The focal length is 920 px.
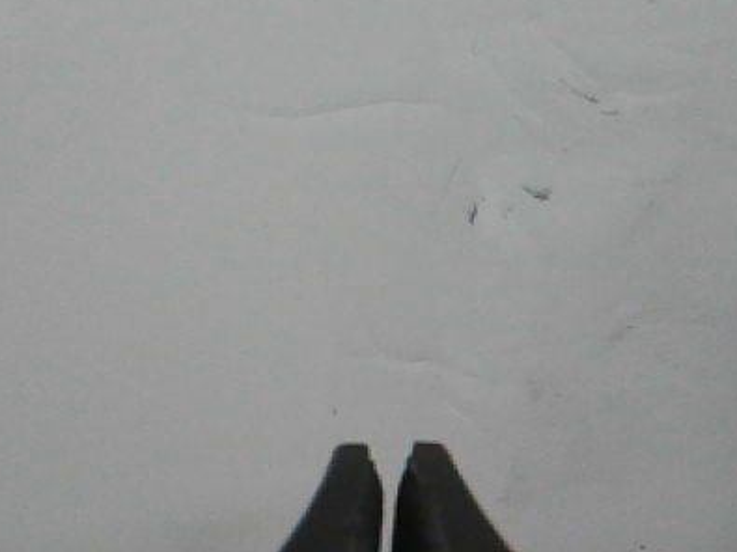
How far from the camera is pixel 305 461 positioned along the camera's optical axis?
255 mm

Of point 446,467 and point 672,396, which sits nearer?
point 446,467

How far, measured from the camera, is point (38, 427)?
0.822ft

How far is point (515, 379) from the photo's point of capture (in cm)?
24.8

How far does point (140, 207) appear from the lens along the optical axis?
233 mm

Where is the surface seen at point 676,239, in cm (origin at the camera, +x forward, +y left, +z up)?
(23.7, -8.0, 0.9)

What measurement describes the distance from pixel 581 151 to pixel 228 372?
0.108 metres

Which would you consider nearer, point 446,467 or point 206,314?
point 446,467

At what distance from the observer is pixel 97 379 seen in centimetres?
24.7

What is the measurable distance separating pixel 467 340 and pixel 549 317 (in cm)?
2.3

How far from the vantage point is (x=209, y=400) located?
0.816 ft

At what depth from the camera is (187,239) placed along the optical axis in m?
0.236

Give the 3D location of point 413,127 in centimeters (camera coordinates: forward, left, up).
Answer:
(22.8, -1.1, 3.7)

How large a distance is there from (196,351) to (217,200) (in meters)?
0.041

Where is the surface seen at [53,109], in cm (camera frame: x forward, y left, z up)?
(22.6, 7.7, 4.1)

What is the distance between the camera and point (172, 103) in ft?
0.740

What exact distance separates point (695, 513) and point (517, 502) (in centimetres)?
5.1

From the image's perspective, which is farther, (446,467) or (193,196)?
(193,196)

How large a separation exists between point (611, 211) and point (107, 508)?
0.158 m

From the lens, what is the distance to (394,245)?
0.237 m

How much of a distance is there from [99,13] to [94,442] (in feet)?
0.369
